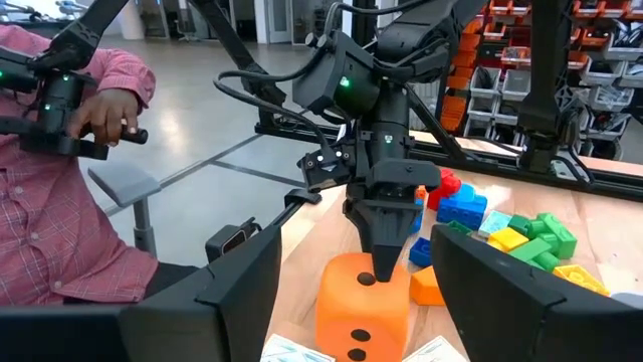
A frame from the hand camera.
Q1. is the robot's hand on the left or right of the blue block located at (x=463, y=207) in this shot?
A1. left

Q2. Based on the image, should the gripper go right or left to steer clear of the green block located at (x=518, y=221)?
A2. left

